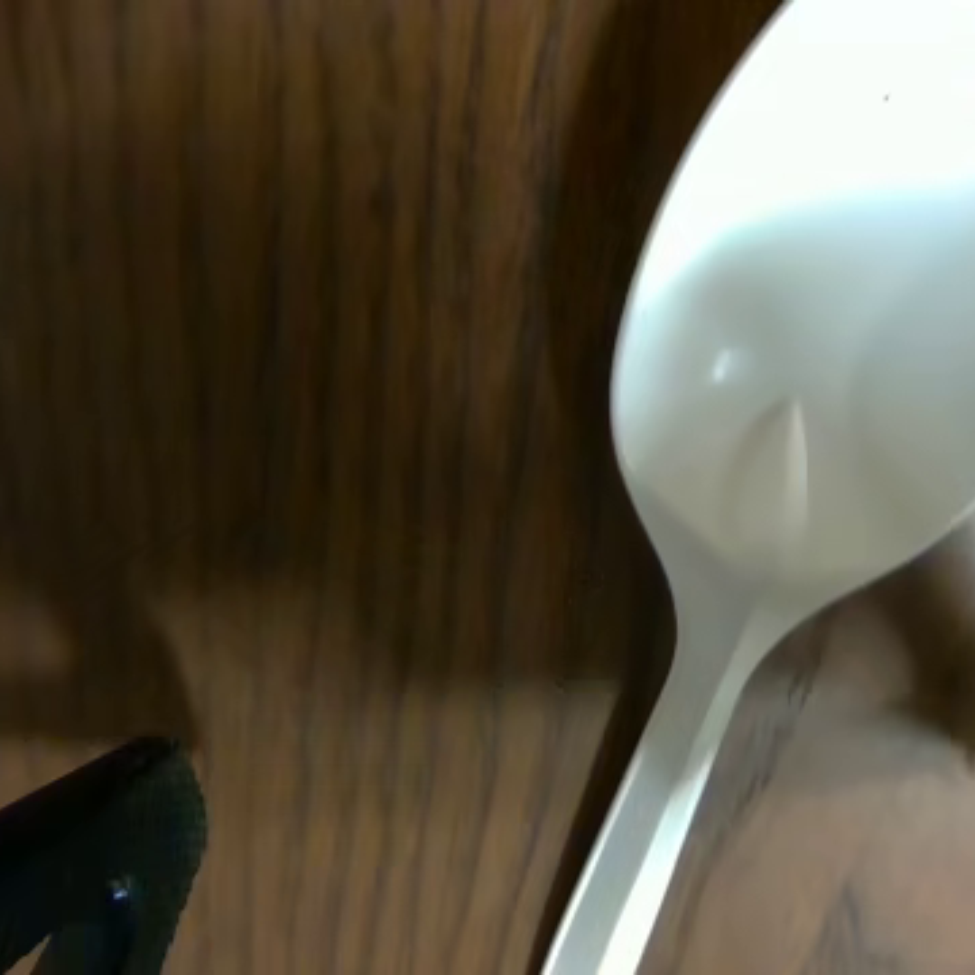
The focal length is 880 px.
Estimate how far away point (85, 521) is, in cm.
9.0
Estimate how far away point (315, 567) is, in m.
0.092
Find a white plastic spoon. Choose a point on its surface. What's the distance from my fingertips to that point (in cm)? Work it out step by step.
Where the fingertips would meet: pixel (594, 806), depth ≈ 9.5 cm
White plastic spoon: pixel (889, 245), depth ≈ 7.5 cm
Ahead = object depth − fingertip depth = 7.5 − 9.5 = -2.0 cm
Right of the fingertips ≈ 2.5 cm
Down from the fingertips ≈ -5.5 cm
Straight-line distance = √(ahead² + right² + down²) = √((-2.0)² + 2.5² + (-5.5)²) = 6.4 cm
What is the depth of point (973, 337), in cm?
7.7
